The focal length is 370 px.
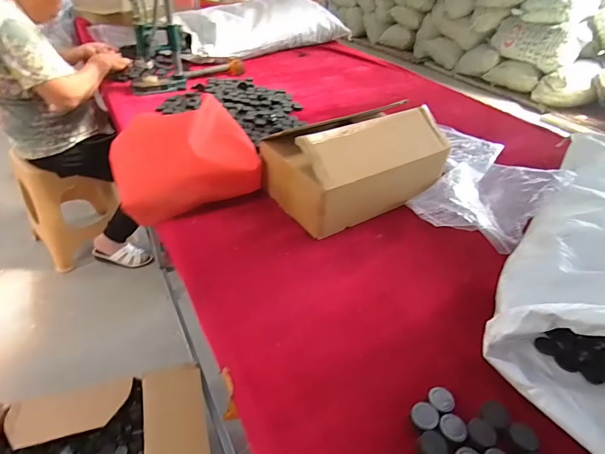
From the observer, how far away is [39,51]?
1187 mm

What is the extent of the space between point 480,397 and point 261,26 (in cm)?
190.1

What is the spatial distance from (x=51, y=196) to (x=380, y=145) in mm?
1451

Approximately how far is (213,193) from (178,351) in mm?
707

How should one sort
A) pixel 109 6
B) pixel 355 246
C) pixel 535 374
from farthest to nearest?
pixel 109 6
pixel 355 246
pixel 535 374

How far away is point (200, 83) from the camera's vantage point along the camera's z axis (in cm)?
148.2

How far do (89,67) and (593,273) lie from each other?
5.148ft

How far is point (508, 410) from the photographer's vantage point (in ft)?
1.54

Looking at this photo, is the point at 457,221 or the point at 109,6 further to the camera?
the point at 109,6

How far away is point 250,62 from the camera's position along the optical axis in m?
1.84

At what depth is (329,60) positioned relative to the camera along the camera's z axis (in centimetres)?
190.7

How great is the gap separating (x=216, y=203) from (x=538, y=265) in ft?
2.02

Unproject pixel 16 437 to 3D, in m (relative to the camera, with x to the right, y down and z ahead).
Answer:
(-0.707, 0.521, 0.907)

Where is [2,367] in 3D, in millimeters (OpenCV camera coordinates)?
(-1087, 508, 1327)

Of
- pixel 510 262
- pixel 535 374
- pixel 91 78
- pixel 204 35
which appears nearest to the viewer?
pixel 535 374

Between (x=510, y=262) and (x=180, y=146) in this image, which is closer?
(x=510, y=262)

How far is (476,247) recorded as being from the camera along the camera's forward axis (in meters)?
0.73

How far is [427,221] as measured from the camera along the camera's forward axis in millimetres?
826

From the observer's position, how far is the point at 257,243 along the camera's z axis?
0.71m

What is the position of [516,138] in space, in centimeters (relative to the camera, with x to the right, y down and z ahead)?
(72.2, -30.1, 124.0)

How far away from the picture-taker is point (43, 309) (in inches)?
59.85

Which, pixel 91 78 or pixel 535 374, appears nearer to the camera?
pixel 535 374

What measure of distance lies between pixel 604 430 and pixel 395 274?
1.132 ft
